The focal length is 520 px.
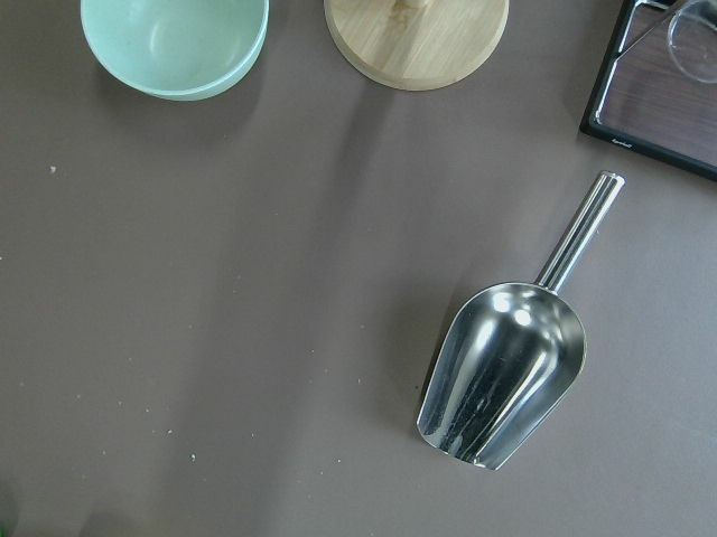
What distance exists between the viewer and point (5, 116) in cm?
42.1

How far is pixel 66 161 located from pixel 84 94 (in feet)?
0.188

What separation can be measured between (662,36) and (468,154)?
185 millimetres

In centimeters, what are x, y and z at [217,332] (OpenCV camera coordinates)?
(-11.2, 5.2, 41.0)

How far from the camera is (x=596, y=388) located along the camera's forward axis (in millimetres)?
407

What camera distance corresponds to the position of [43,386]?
40.6 centimetres

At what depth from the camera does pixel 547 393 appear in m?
0.377

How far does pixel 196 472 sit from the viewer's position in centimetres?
40.2

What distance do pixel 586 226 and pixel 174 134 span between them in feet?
1.065

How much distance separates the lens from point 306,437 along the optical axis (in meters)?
0.404

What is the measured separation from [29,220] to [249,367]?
21.3 cm

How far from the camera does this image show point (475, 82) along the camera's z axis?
0.424 m

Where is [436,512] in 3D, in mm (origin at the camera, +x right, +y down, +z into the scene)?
(59, 191, 400)

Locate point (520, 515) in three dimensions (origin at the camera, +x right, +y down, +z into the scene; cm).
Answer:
(12.4, 19.2, 40.0)

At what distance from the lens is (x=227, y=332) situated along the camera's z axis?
0.410 metres

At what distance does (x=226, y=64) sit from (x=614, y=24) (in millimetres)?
320

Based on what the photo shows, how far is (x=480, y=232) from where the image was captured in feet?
1.364

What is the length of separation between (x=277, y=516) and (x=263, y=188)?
25.7 cm
